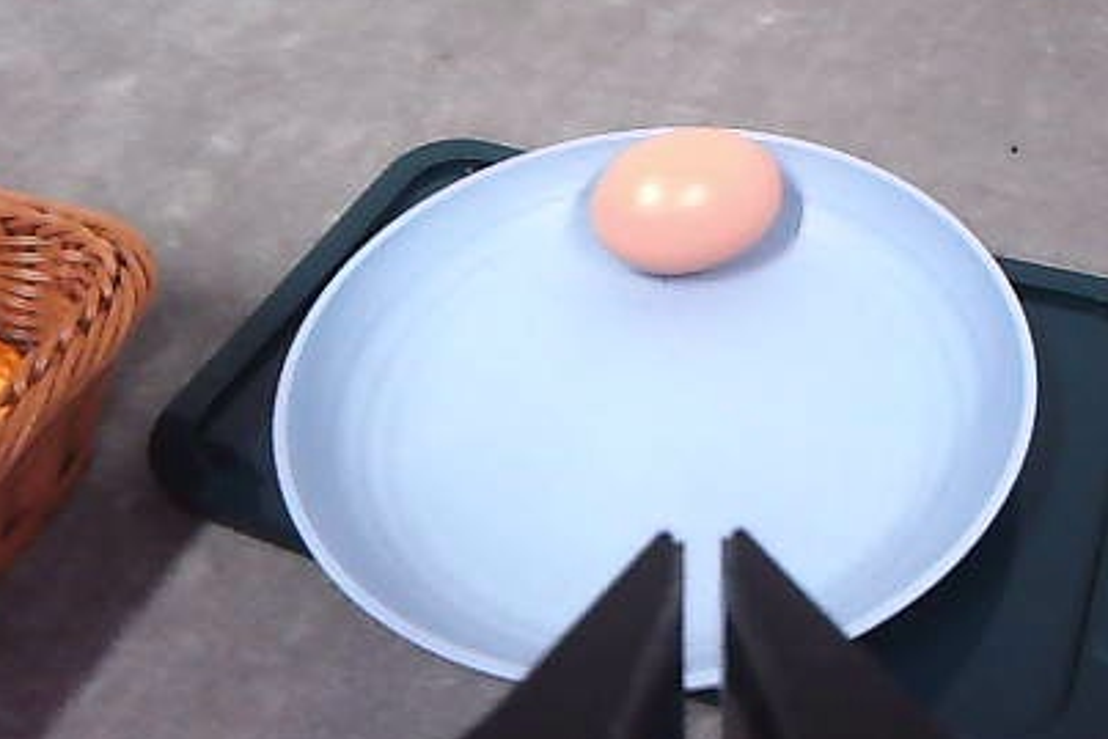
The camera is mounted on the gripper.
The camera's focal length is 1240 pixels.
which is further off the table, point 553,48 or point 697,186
point 697,186
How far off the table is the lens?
27.4 cm
